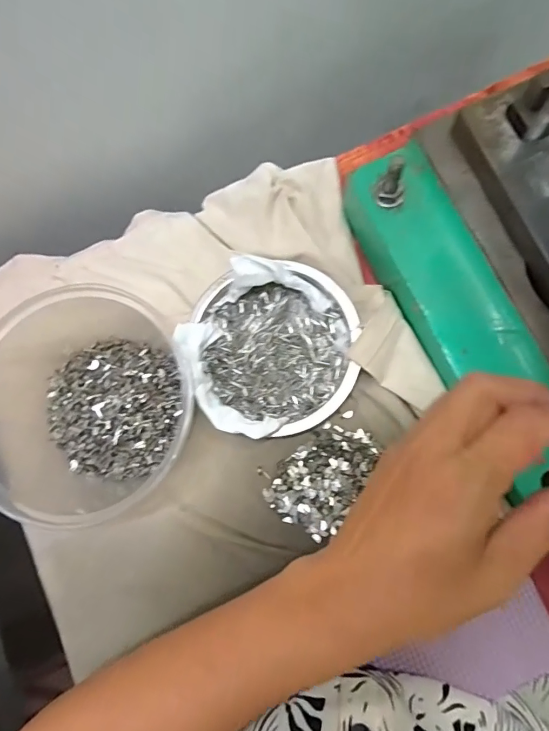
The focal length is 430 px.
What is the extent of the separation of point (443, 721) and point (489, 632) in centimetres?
5.9

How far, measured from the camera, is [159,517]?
300 mm

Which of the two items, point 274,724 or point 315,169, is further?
point 315,169

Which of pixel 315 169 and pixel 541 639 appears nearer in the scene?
pixel 541 639

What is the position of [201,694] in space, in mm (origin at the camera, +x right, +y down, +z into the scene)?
(-32, 143, 186)

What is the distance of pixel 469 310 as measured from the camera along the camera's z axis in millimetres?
263

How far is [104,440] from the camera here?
0.993 ft

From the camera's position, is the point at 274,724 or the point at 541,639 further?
the point at 541,639

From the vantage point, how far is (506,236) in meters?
0.256

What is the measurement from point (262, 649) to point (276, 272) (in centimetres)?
21.9

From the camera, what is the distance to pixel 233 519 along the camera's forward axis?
29.6 centimetres

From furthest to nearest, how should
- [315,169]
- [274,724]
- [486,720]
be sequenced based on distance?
[315,169] → [486,720] → [274,724]

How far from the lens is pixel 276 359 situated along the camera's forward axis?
0.312 m

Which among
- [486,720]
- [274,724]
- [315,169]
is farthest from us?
[315,169]

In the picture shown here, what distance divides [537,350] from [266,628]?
0.208m

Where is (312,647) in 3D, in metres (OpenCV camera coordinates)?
(0.016, 0.115, 0.174)

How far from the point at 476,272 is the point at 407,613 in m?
0.194

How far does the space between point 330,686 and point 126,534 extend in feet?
0.535

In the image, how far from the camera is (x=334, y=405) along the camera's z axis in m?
0.287

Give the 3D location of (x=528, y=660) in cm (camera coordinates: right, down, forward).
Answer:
(15.9, 18.5, 26.8)

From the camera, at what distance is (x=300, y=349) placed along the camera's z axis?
312 mm

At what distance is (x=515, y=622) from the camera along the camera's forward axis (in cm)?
27.4

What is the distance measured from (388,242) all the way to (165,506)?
234 millimetres
